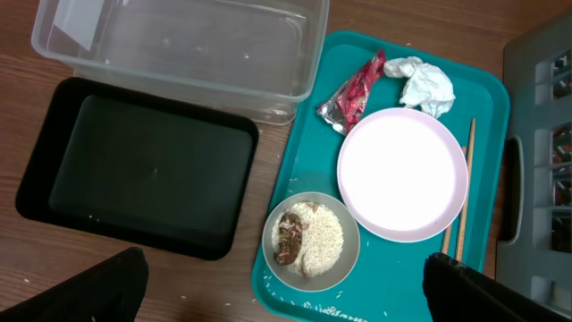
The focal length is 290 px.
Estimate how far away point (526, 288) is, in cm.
36.4
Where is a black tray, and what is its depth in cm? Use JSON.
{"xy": [143, 165], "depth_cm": 39.7}
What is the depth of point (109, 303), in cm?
7.7
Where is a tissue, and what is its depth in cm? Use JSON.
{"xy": [425, 85], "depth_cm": 39.8}
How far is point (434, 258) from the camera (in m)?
0.09
